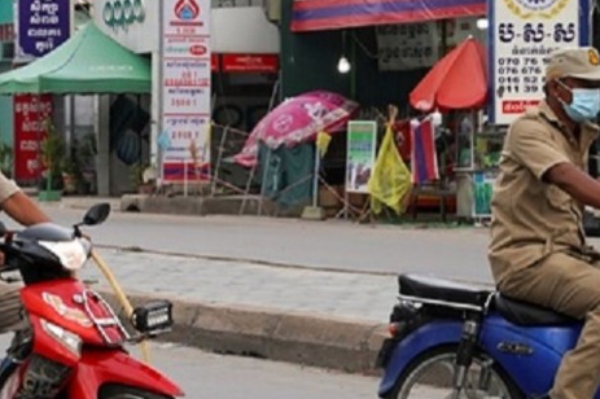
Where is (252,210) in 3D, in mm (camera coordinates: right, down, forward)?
(-781, 179, 30738)

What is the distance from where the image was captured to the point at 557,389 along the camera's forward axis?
6.94 m

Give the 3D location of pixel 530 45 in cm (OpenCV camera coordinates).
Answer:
(297, -198, 2432)

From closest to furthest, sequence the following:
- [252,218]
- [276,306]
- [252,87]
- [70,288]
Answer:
[70,288], [276,306], [252,218], [252,87]

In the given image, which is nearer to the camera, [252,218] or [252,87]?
[252,218]

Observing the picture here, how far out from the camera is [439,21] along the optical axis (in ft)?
97.9

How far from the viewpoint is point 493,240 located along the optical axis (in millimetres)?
7250

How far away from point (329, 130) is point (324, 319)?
1700cm

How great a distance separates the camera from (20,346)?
6.39m

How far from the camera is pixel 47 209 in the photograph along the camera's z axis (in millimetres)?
34117

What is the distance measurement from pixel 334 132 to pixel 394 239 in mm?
6358

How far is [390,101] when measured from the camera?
33.0 metres

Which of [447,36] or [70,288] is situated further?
[447,36]

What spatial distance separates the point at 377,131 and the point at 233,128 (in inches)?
311

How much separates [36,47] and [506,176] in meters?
32.6

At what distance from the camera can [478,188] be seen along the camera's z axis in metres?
26.0

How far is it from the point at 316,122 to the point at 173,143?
4.08m

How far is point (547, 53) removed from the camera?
964 inches

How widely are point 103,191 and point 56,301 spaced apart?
3231 cm

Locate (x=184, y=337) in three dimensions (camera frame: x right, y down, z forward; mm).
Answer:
(-806, 965, 13196)

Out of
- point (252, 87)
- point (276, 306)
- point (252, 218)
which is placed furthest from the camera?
point (252, 87)

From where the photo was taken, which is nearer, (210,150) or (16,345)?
(16,345)

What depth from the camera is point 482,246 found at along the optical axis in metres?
21.9
